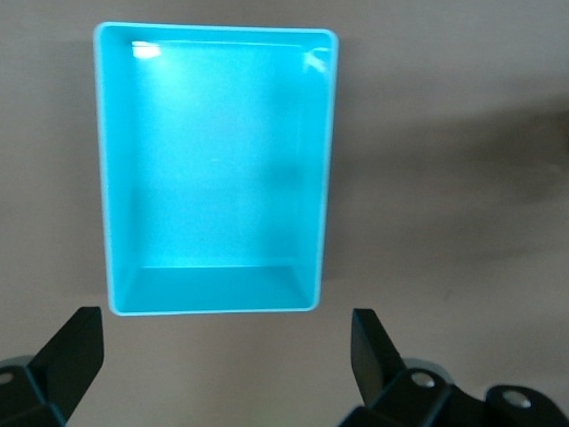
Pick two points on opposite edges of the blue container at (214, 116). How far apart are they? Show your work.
Actual size ≈ 24.6 cm
Edge pixels: (101, 168), (328, 168)
Size in pixels = 328 − 101 = 227 px
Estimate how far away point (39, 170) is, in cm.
53.6
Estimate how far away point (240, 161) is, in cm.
56.0
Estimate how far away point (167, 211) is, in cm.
56.6
